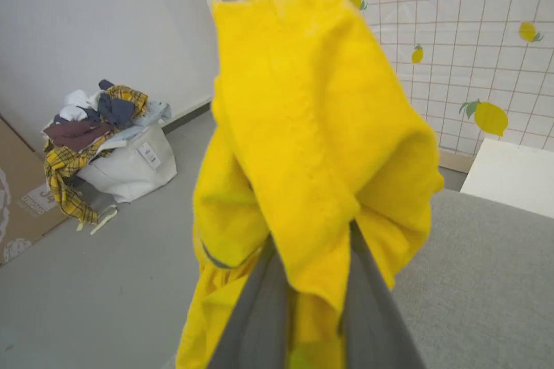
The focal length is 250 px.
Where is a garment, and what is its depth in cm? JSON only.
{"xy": [74, 135], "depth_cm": 80.7}
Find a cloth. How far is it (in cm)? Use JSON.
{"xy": [65, 162], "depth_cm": 81.1}
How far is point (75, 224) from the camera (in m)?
1.003
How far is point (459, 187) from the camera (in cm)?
70.1
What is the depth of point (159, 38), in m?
1.295
